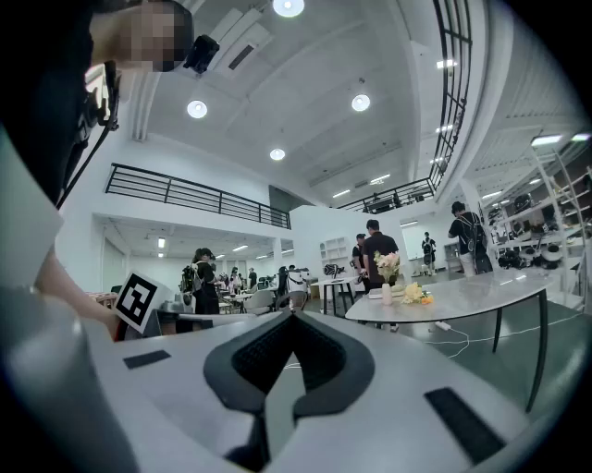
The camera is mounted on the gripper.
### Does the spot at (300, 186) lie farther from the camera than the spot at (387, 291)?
Yes.

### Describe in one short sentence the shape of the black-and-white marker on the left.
The marker is square.

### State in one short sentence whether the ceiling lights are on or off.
The ceiling lights are on.

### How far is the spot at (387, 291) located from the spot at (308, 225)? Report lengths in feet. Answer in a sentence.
That's roughly 14.5 ft.

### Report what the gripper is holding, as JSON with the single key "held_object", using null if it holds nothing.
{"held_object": null}

